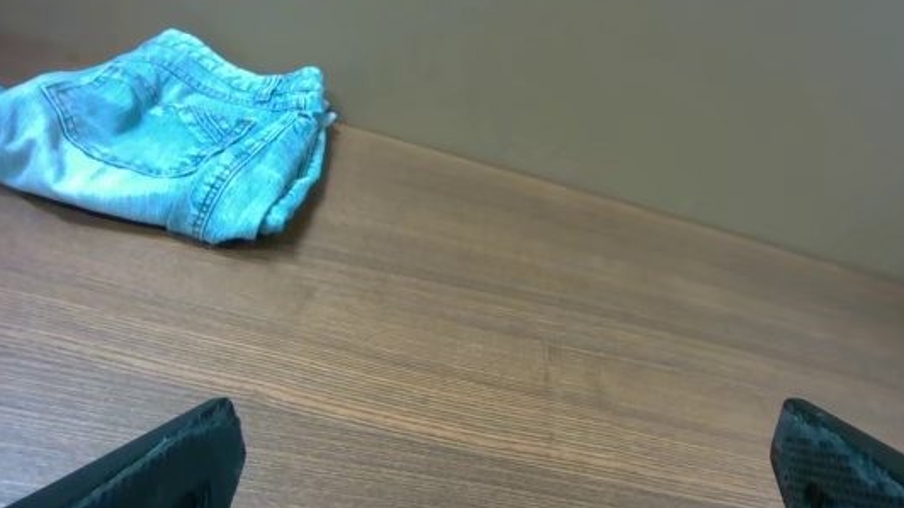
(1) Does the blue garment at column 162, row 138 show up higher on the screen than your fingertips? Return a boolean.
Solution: True
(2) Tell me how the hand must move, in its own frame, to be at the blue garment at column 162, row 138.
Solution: 270 millimetres left; 48 millimetres down; 339 millimetres forward
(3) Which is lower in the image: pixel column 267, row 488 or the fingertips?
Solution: Pixel column 267, row 488
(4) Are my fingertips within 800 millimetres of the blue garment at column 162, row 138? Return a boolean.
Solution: True
